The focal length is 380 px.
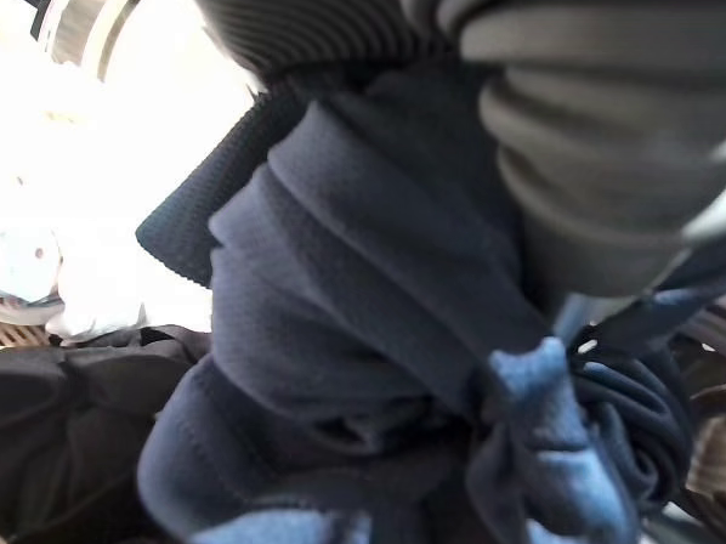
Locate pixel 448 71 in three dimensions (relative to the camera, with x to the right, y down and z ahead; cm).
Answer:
(1.4, -3.3, 6.4)

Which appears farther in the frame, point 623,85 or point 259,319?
point 259,319

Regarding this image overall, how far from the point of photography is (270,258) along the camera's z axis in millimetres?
68

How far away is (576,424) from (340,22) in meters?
0.083

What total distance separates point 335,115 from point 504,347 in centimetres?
5.0

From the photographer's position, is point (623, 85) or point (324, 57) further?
point (324, 57)

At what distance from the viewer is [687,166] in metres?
0.053

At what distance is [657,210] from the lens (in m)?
0.060

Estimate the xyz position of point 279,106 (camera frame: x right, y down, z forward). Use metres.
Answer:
(-0.016, -0.032, 0.076)

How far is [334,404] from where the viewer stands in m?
0.068

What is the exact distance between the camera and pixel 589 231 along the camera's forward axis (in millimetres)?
65

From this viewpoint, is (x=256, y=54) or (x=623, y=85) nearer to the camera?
(x=623, y=85)

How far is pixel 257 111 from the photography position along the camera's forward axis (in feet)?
0.254

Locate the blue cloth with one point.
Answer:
(383, 339)

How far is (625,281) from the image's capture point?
0.072 meters

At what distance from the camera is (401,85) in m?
0.067

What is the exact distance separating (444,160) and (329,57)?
0.094 feet

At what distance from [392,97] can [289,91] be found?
0.070ft
